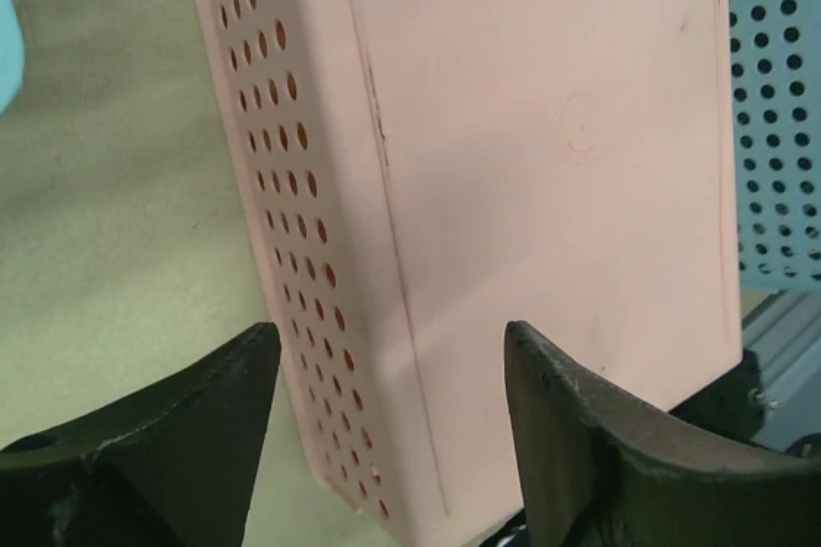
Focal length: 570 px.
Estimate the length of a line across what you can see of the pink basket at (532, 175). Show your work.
Actual span: about 21.2 cm
Edge pixels: (248, 223), (733, 204)
Span in the image = sqrt((733 - 248)^2 + (223 - 204)^2) = 485 px
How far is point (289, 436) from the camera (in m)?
0.249
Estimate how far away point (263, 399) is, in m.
0.131
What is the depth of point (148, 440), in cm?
7.5
